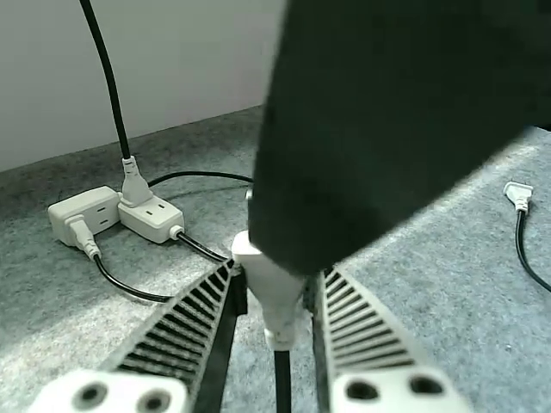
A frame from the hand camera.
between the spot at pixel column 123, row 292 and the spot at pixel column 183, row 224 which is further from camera the spot at pixel column 183, row 224
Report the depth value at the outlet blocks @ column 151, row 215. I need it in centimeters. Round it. about 29 cm
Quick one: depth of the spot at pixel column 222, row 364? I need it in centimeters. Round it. about 10 cm
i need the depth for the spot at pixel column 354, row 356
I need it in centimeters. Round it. about 9 cm
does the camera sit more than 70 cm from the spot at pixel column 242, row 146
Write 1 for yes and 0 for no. 0
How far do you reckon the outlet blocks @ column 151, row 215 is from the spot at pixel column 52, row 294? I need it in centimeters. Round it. about 8 cm
